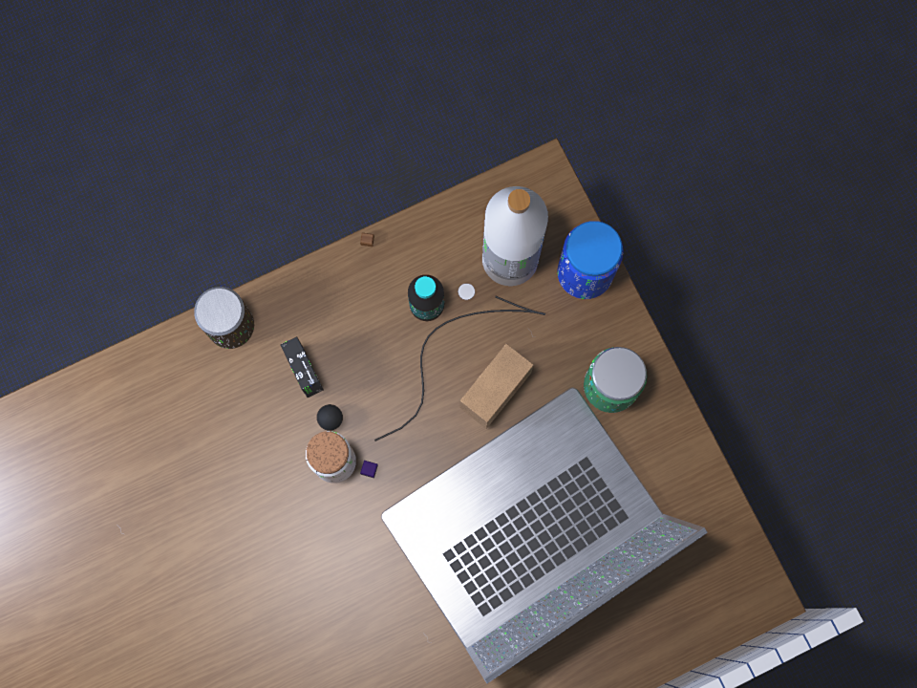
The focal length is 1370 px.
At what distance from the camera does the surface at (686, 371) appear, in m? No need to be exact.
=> 2.9 metres
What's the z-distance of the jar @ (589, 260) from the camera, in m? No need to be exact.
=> 2.0 metres
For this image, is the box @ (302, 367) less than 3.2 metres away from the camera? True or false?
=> true
